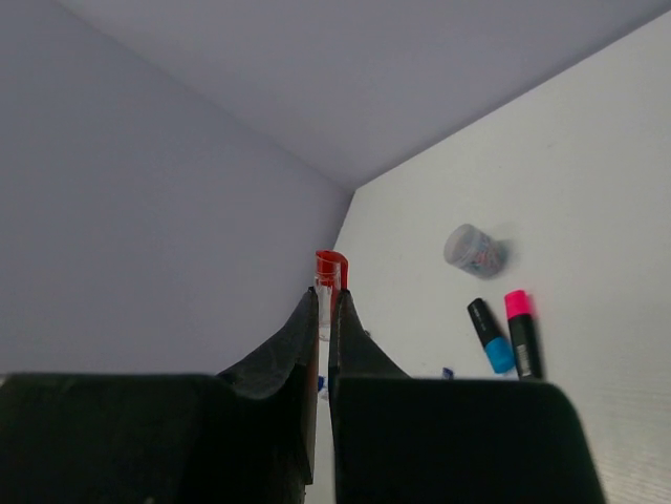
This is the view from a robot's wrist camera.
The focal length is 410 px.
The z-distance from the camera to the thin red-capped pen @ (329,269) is 138 millimeters.
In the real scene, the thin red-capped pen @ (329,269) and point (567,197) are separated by 442 millimeters, point to point.
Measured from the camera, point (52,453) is 30 millimeters away.
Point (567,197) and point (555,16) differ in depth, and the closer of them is point (567,197).
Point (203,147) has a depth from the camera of 948 millimeters.
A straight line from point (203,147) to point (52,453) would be 998 millimeters long.
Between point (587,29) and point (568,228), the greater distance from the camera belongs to point (587,29).
